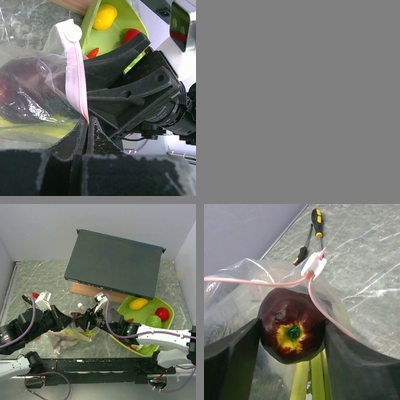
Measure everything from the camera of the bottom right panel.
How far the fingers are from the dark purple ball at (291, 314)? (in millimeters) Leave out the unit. 24
